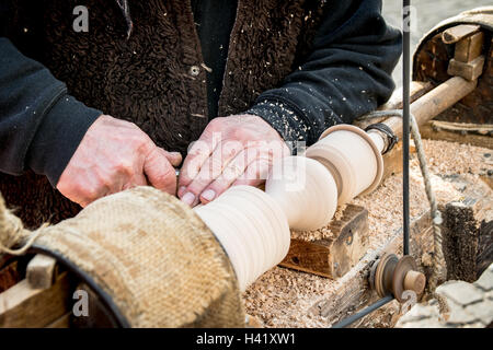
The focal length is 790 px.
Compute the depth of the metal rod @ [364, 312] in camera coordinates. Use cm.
79.2
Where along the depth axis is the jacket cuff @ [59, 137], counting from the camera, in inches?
33.2
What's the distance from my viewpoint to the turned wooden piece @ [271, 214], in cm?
74.6
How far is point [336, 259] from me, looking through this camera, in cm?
84.2
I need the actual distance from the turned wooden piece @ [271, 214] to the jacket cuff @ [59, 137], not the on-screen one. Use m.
0.255
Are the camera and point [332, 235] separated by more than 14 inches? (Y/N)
Y.
